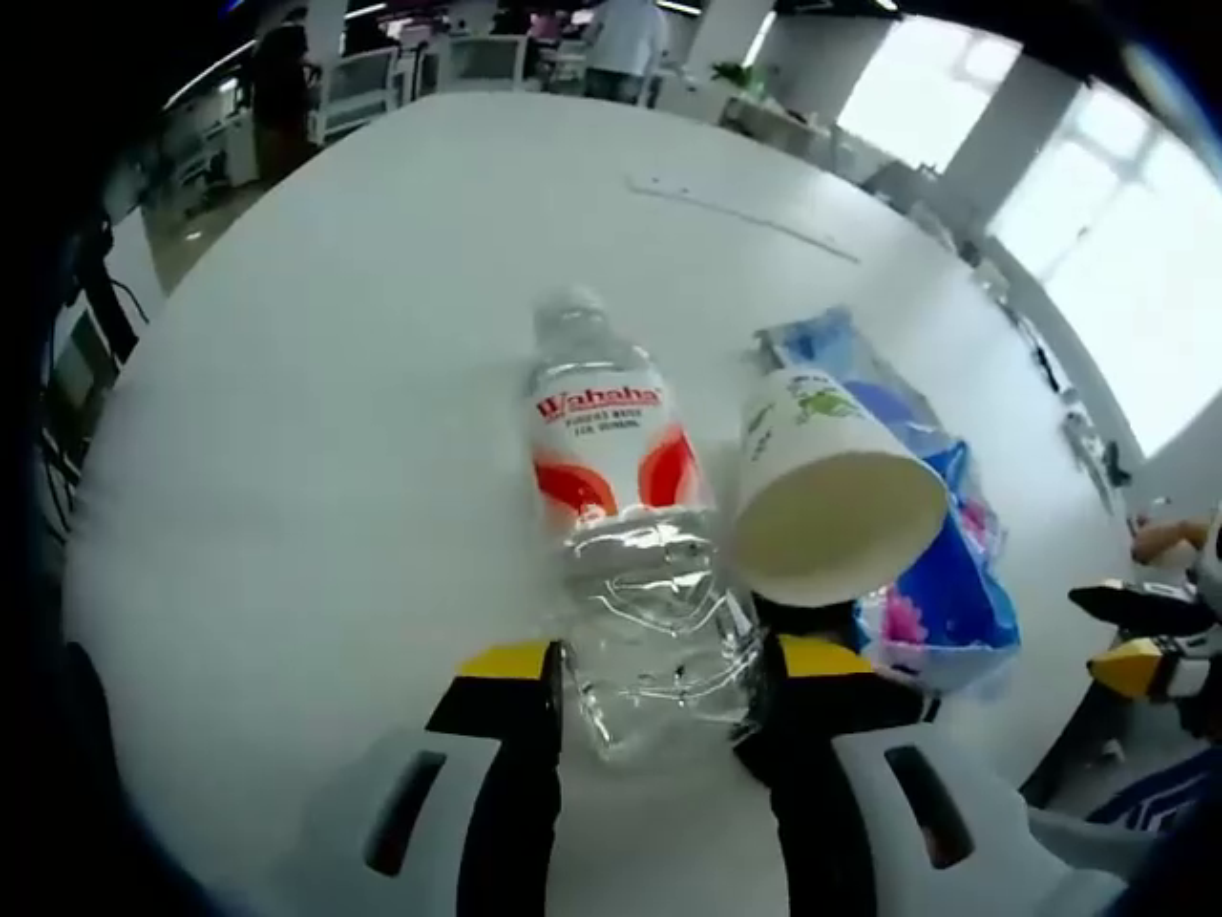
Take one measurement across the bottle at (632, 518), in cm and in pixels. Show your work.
Physical span ≈ 4.7 cm
Edges: (549, 536), (713, 502)
Apparent span = √((713 − 549)² + (536 − 502)²) = 167 px
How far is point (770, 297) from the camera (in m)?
0.280
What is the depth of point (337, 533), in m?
0.121
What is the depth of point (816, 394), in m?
0.124
